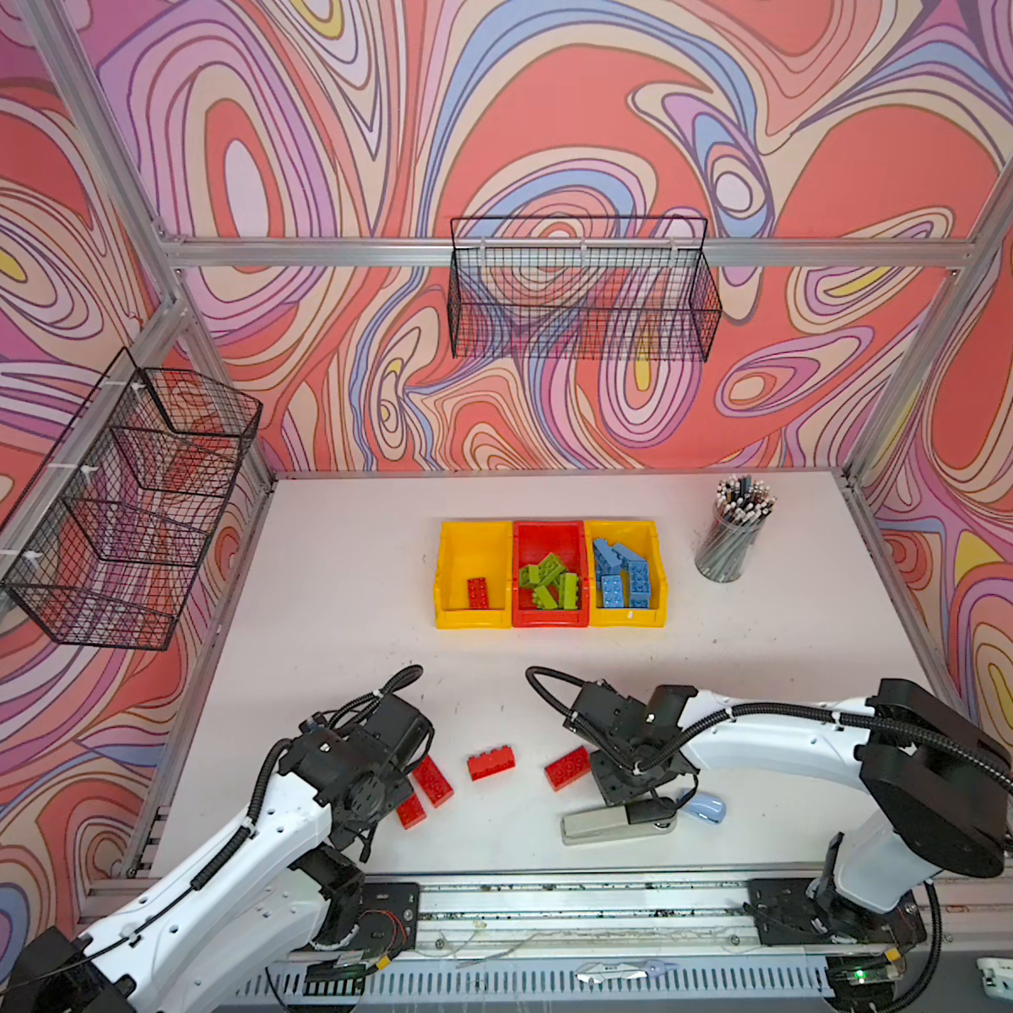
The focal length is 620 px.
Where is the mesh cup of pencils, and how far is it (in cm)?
(743, 501), 95.3 cm
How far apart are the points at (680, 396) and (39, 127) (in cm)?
98.6
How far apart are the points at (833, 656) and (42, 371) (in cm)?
114.7
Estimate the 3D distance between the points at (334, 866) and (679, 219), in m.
0.98
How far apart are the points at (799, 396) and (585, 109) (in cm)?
63.1
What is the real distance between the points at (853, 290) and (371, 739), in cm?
98.7
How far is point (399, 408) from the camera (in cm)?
117.5
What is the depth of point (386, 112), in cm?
82.0
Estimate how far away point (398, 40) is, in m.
0.77
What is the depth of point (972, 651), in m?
0.96
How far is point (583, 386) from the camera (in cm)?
114.1
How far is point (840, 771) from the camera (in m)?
0.49
